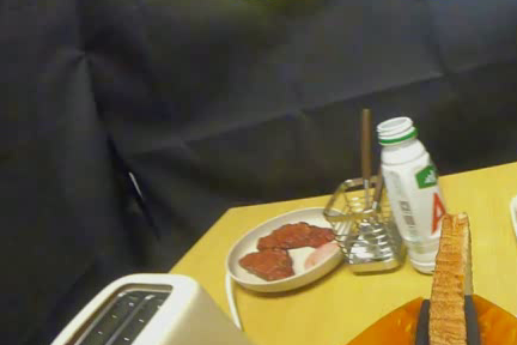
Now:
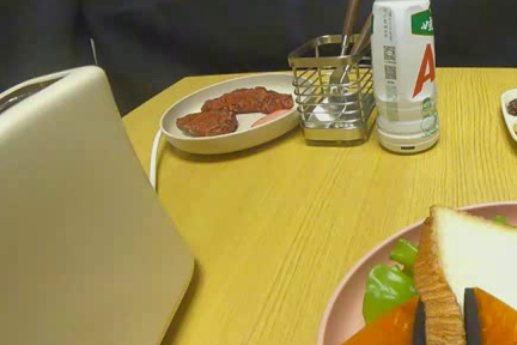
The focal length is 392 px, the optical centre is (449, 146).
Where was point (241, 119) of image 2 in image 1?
[294, 255]
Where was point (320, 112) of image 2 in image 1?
[359, 250]
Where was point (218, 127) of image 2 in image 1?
[277, 268]
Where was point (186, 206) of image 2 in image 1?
[269, 339]
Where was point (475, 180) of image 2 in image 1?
[495, 291]
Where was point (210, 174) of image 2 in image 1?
[280, 309]
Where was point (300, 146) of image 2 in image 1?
[349, 277]
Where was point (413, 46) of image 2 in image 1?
[422, 198]
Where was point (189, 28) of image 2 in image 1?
[222, 158]
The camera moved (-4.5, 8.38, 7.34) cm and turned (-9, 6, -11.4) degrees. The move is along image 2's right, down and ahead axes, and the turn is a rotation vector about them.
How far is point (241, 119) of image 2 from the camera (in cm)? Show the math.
Same point in image 1: (294, 255)
Lens distortion: too large to triangulate
Depth ≈ 44.5 cm
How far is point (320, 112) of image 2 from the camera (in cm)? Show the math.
Same point in image 1: (359, 250)
Lens distortion: too large to triangulate
Depth ≈ 39.5 cm
